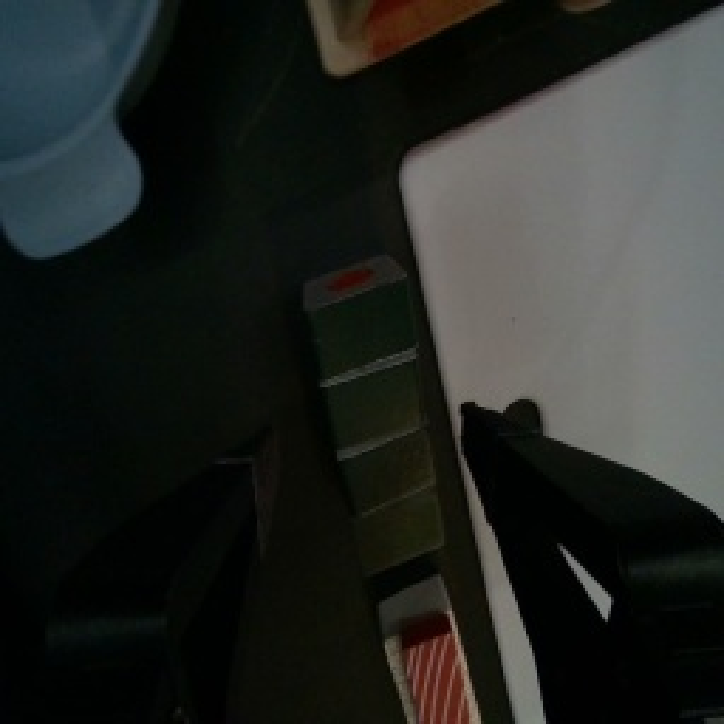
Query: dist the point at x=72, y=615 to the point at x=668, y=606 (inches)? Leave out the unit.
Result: 3.8
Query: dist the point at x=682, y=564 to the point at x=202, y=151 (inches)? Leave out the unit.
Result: 6.9
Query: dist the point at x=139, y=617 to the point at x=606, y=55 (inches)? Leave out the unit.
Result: 8.2
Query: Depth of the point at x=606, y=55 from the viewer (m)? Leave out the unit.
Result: 0.175
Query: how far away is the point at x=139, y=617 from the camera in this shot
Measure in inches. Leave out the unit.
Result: 2.7
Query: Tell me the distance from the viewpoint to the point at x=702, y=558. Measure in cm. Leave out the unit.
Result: 7.2
